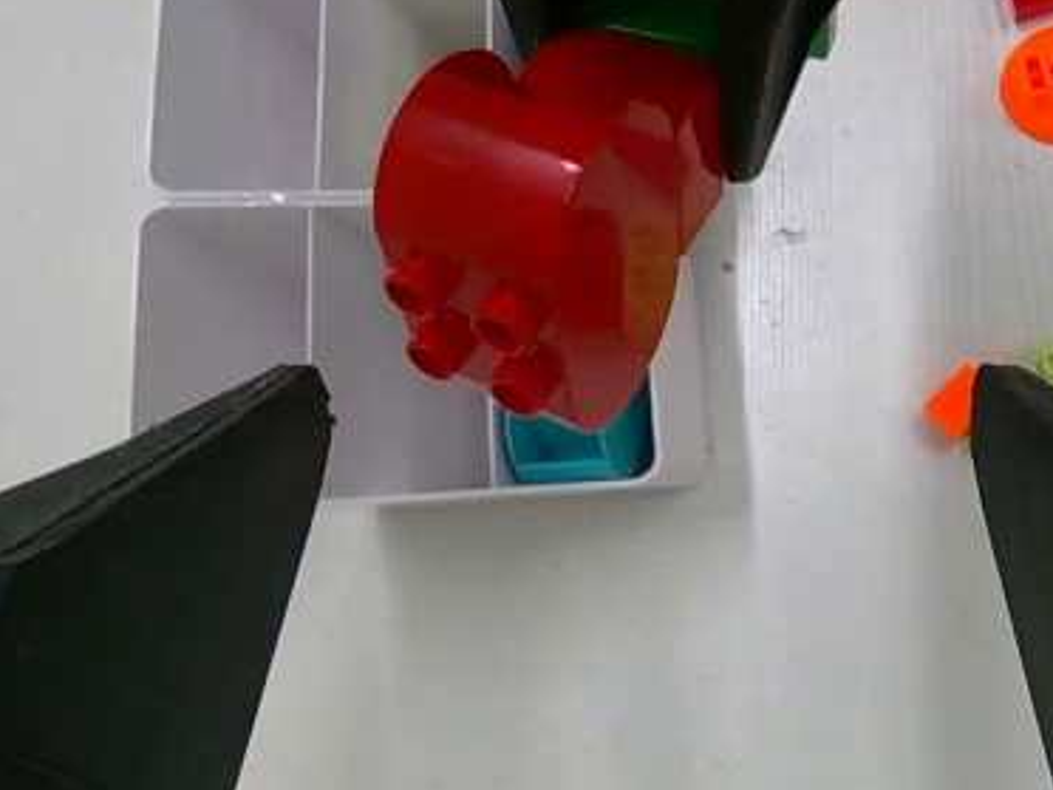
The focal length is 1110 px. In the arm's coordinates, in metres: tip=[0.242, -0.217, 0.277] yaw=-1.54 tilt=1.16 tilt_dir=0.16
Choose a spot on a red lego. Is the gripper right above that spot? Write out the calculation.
Red lego: pixel (544, 196)
Going straight down, the gripper lands at: (876, 495)
Gap right in the image ≈ -0.011 m
Gap up in the image ≈ 0.026 m
Image right, in the arm's axes = (cos(yaw), sin(yaw)) = (cos(-1.54), sin(-1.54)) = (0.031, -1.000)
Image up, in the arm's axes = (-sin(yaw), cos(yaw)) = (1.000, 0.031)
Move = gap right · image right + gap up · image up = -0.011 · (0.031, -1.000) + 0.026 · (1.000, 0.031) = (0.026, 0.012) m
Target = tip + move = (0.242, -0.217) + (0.026, 0.012) = (0.268, -0.205) m
Length of the move = √(0.026² + 0.012²) = 0.029 m
Lined up (within 0.02 m)? 0.029 ≥ 0.02, so no
